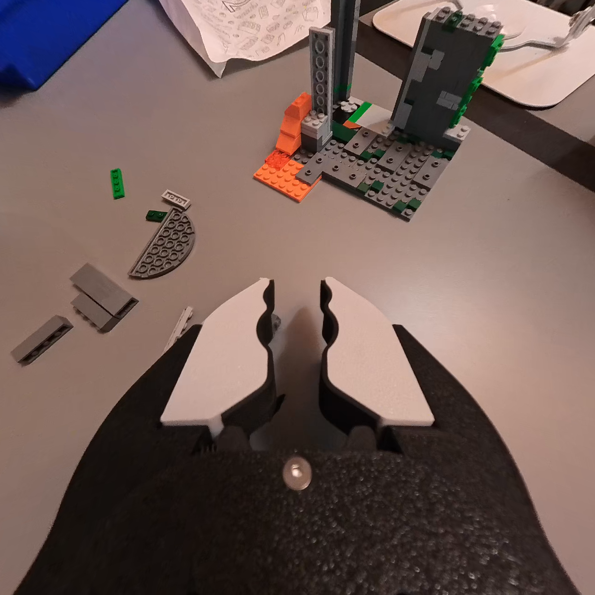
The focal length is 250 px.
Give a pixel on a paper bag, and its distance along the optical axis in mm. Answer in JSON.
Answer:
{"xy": [251, 28], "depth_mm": 294}

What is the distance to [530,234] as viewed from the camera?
0.184 metres

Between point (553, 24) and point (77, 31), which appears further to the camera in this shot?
point (77, 31)

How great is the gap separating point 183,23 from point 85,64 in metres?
0.122

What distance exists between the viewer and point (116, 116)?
0.819 ft

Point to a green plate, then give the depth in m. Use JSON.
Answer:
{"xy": [117, 183], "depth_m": 0.211}

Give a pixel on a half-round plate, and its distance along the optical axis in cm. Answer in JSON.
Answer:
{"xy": [167, 248], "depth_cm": 18.6}

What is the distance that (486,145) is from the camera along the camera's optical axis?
218mm

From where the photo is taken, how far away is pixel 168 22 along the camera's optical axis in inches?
12.32

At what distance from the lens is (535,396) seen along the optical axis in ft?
0.472

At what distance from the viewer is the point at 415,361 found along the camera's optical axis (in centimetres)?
7.9

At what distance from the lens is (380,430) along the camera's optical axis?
6.2 centimetres

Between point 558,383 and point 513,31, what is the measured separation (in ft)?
1.159

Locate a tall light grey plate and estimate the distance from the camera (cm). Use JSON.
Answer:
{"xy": [320, 74], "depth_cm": 17.9}

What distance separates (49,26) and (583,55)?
1.832 feet

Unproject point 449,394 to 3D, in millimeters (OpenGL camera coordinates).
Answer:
(42, -27, -69)

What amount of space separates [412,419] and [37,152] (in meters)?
0.362

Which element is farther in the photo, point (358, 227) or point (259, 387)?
point (358, 227)

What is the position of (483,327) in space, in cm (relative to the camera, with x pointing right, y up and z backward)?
(11.9, -1.9, -16.0)

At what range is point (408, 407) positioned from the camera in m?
0.066

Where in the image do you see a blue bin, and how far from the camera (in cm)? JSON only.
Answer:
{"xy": [48, 38], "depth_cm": 27.1}

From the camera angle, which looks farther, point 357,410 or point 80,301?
point 80,301

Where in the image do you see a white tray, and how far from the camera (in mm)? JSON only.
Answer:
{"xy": [515, 70], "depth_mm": 249}
